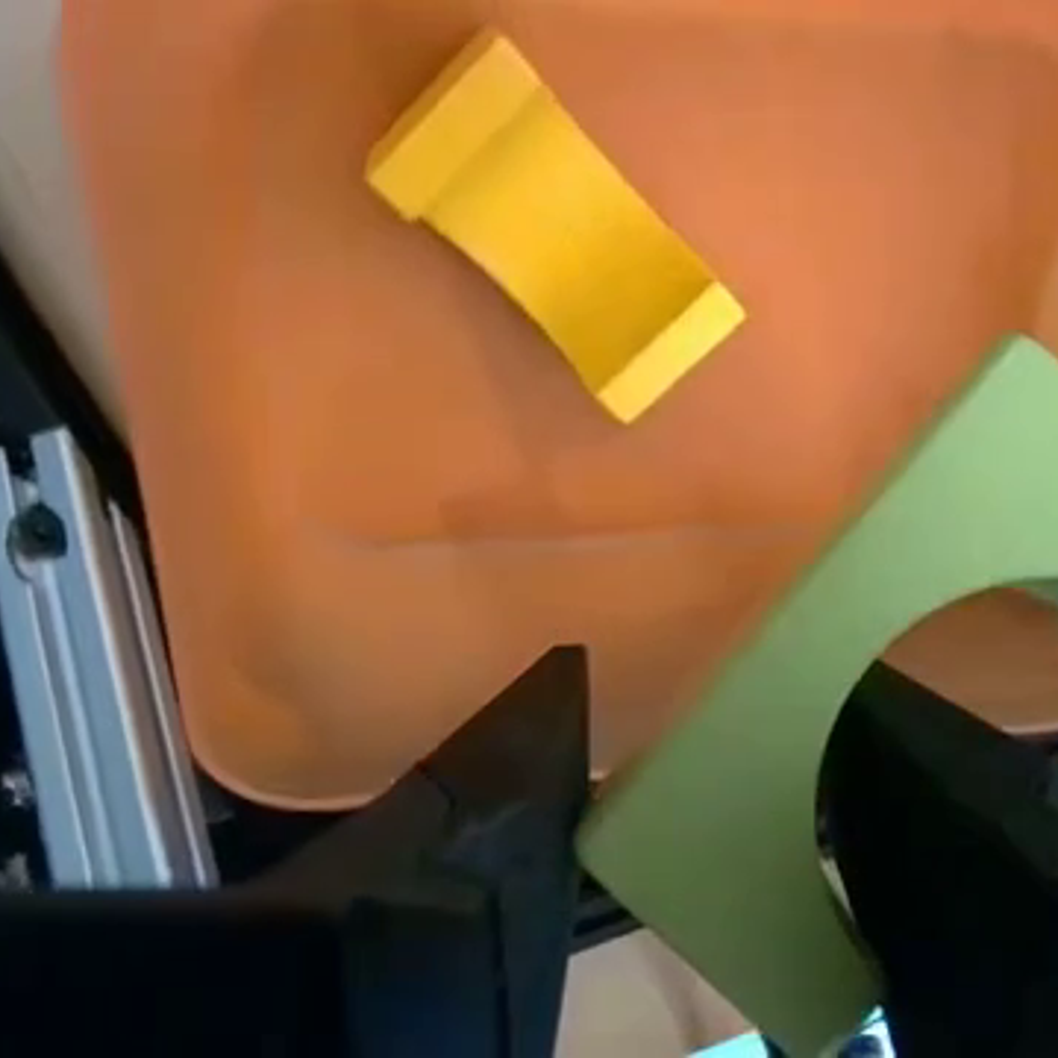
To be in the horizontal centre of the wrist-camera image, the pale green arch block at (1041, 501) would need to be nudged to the left.
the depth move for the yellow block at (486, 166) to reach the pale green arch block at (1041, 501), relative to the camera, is closer
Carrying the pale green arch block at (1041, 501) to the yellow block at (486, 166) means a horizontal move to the left in the frame.
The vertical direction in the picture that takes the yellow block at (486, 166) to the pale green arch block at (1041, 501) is down.
